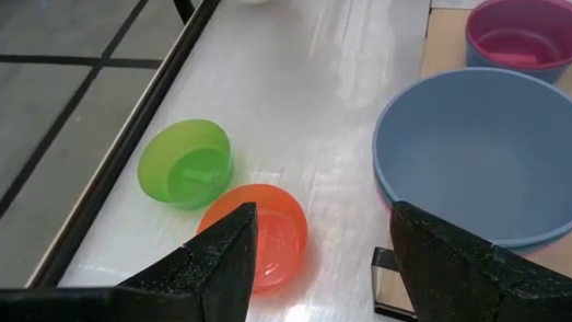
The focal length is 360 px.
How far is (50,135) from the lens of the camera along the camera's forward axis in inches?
61.27

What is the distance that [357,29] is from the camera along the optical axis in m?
0.536

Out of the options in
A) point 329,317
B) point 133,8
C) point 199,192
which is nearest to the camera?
point 329,317

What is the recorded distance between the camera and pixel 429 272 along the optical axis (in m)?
0.081

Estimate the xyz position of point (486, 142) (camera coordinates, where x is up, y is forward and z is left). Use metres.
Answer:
(0.014, 0.276, -0.159)

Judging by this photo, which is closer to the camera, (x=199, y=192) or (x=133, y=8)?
(x=199, y=192)

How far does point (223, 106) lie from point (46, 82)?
5.575ft

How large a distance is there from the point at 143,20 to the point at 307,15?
1617 millimetres

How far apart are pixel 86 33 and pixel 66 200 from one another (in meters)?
1.059

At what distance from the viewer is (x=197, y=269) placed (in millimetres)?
65

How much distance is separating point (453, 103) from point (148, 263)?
0.356 metres

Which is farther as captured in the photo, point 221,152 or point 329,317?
point 221,152

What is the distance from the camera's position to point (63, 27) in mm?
2004

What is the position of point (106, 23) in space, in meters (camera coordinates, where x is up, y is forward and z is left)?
(0.756, 1.943, 0.986)

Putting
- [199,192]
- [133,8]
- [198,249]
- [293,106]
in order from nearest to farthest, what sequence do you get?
[198,249], [199,192], [293,106], [133,8]

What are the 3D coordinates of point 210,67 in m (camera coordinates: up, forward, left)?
(0.147, 0.558, 0.118)

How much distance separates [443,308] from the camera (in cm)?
7.6

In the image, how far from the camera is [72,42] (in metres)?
1.909

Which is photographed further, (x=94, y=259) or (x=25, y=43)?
(x=25, y=43)

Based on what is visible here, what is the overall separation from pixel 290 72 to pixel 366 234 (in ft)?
0.864

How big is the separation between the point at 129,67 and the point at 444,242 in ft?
6.095

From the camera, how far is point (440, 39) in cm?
43.4

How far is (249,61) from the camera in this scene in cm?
54.6
